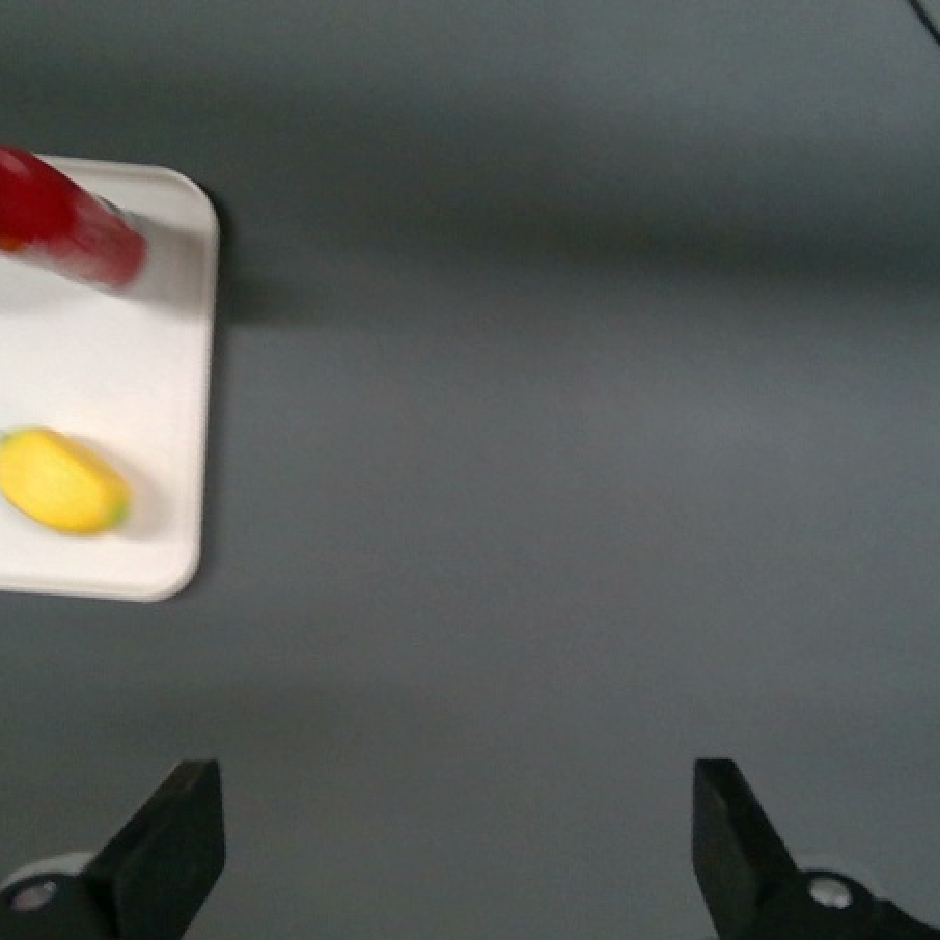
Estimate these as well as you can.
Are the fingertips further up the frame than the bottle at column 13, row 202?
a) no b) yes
a)

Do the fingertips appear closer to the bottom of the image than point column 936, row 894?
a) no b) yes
a)

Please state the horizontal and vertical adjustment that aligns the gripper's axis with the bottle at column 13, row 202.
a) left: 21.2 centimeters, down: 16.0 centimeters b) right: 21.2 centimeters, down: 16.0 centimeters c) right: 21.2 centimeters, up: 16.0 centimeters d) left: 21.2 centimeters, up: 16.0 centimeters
d)

